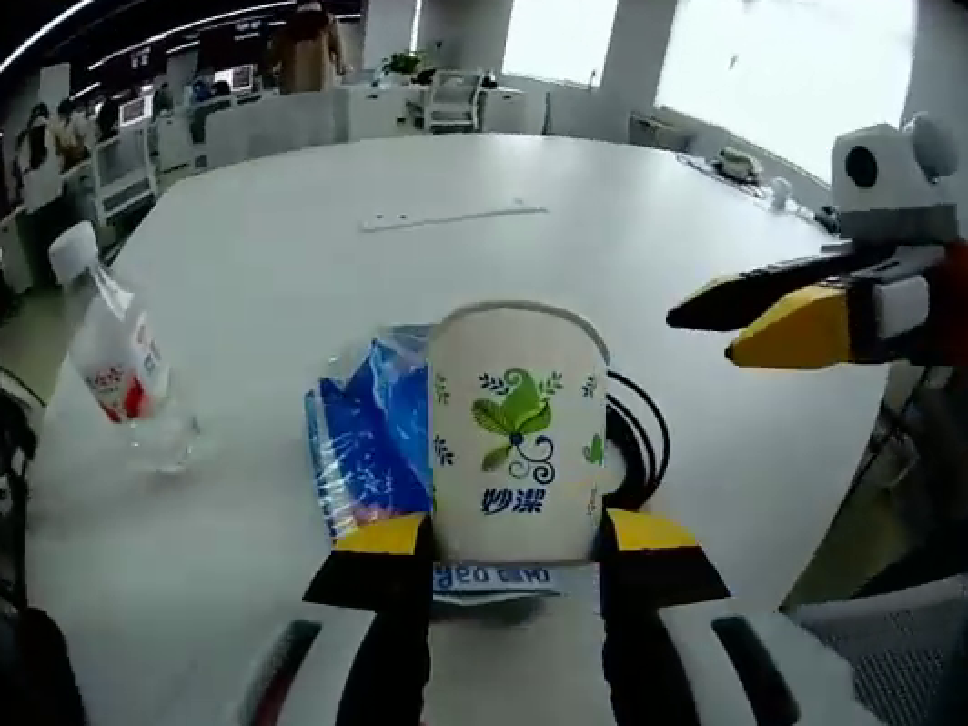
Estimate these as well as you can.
- camera proximity the white paper cup near (517,433) vs the white table near (470,188): white paper cup
- spatial distance the white paper cup near (517,433) to the blue plastic packet near (366,443) (cm): 15.0
- the white paper cup near (517,433) width (cm): 5.0
- the blue plastic packet near (366,443) depth estimate (cm): 21.0
